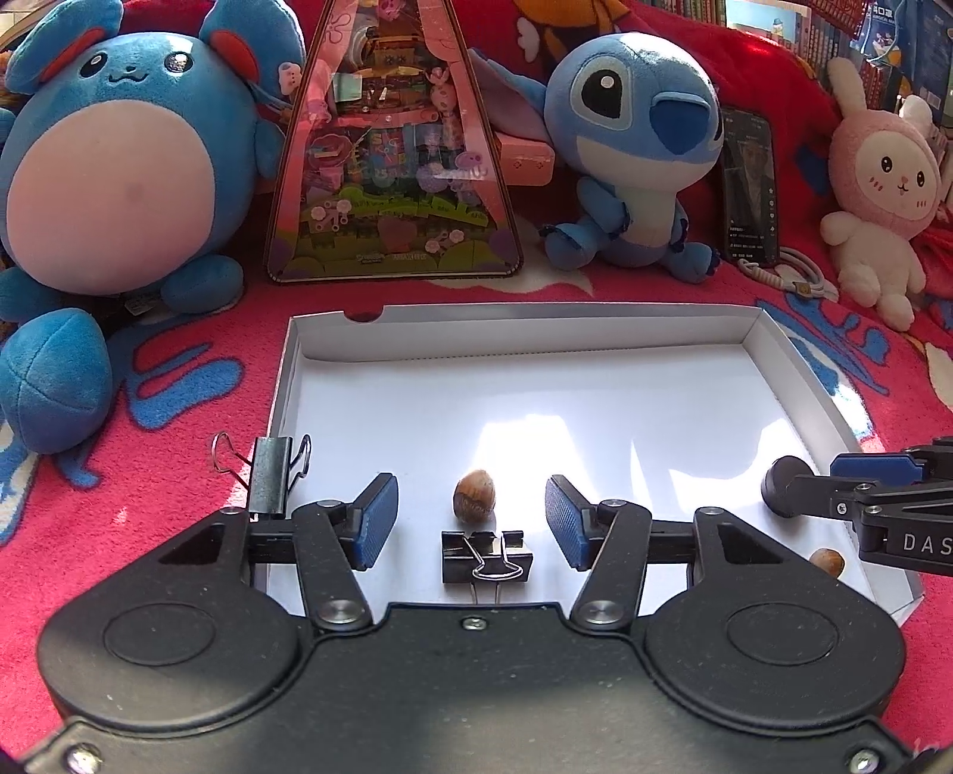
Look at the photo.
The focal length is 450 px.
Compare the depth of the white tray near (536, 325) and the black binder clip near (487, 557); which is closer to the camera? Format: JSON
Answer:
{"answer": "black binder clip"}
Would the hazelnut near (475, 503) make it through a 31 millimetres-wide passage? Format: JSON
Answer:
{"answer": true}
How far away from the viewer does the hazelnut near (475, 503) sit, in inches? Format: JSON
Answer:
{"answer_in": 6.7}
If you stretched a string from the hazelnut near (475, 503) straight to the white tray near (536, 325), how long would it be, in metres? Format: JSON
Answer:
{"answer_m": 0.109}
